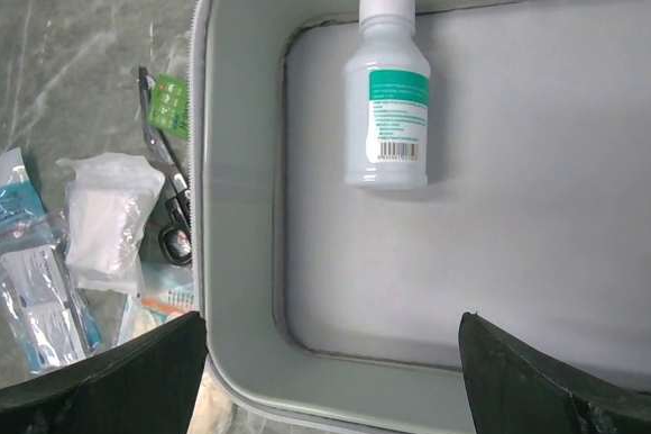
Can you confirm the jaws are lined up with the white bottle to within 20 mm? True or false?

False

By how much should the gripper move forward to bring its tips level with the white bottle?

Roughly 128 mm

